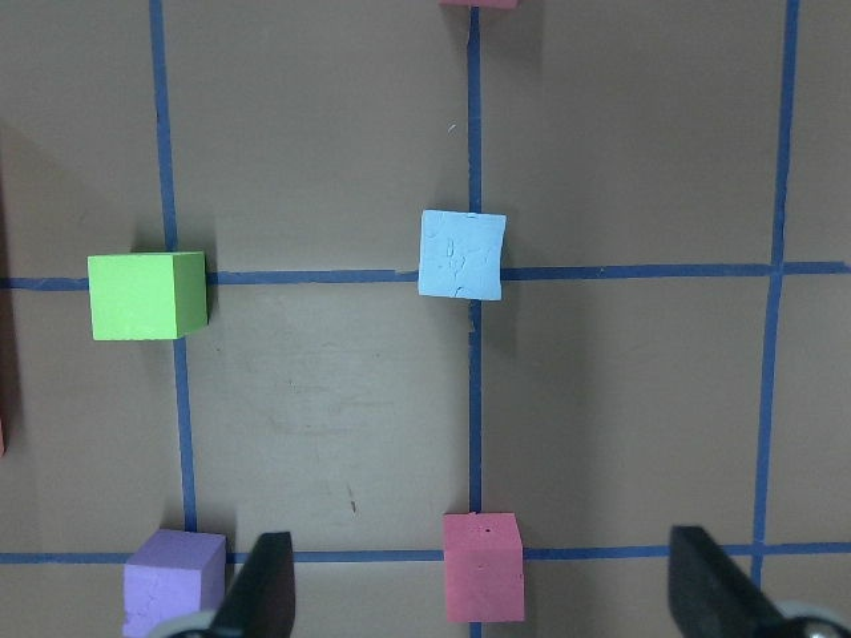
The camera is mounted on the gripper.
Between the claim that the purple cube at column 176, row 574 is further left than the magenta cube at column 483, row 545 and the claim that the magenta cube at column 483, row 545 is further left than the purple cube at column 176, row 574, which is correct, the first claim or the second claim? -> The first claim.
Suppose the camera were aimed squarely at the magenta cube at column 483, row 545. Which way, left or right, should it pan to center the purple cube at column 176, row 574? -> Left.
